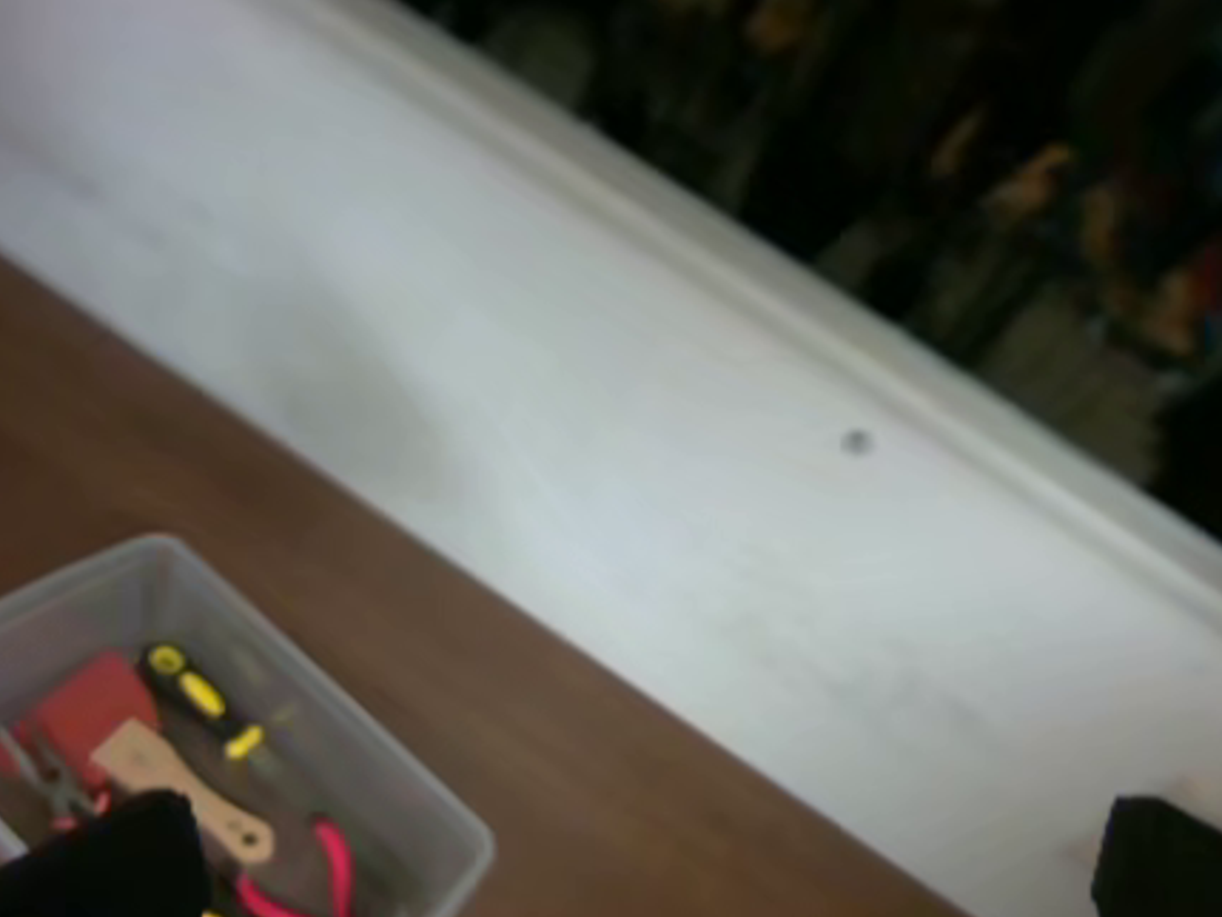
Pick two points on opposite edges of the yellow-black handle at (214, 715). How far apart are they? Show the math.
Physical span ≈ 10.3 cm
Edges: (148, 649), (252, 754)
Apparent span = √((252 - 148)² + (754 - 649)²) = 148 px
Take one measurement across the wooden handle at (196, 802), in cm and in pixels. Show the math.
Physical span ≈ 12.9 cm
Edges: (110, 738), (270, 858)
Apparent span = √((270 - 110)² + (858 - 738)²) = 200 px
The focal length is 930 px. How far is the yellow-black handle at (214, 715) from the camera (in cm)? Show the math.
Depth = focal length · physical span / apparent span = 930 · 10.3 / 148 = 64.7 cm
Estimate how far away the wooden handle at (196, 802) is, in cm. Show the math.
Depth = focal length · physical span / apparent span = 930 · 12.9 / 200 = 60.0 cm
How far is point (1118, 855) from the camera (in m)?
0.092
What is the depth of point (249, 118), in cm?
68.6
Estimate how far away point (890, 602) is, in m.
0.690
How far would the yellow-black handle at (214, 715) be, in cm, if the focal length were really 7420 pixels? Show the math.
Depth = focal length · physical span / apparent span = 7420 · 10.3 / 148 = 516.4 cm
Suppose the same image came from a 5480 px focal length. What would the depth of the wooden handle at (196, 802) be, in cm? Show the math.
Depth = focal length · physical span / apparent span = 5480 · 12.9 / 200 = 353.5 cm
